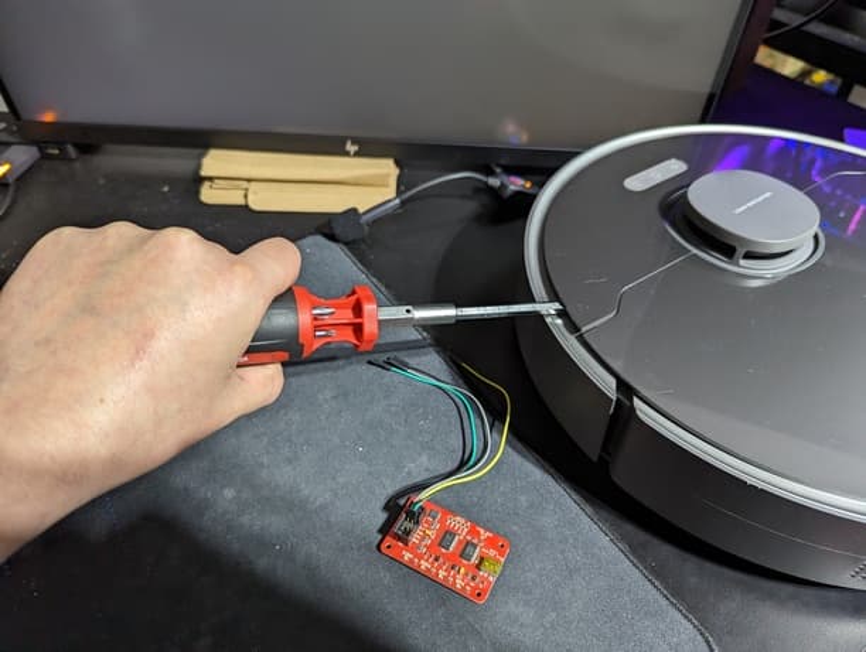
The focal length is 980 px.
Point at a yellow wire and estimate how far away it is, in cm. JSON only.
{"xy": [498, 450], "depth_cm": 54.1}
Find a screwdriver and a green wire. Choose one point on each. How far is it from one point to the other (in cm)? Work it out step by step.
Screwdriver: at (354, 323), depth ≈ 50.1 cm
Green wire: at (452, 393), depth ≈ 56.6 cm
Gap across the image ≈ 6.5 cm
Depth gap = 56.6 − 50.1 = 6.5 cm
Total distance = √(gap across the image² + depth gap²) = √(6.5² + 6.5²) = 9.2 cm
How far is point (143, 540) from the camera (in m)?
0.501
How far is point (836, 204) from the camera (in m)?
0.591
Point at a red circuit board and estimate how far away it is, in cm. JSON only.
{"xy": [447, 550], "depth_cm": 49.7}
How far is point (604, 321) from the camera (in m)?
0.517
